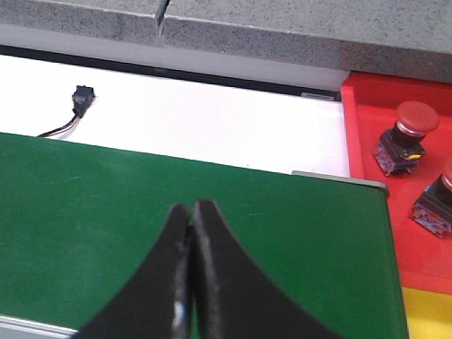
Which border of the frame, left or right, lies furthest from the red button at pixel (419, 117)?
left
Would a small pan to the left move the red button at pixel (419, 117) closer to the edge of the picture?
yes
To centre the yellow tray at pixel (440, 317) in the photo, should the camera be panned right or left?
right
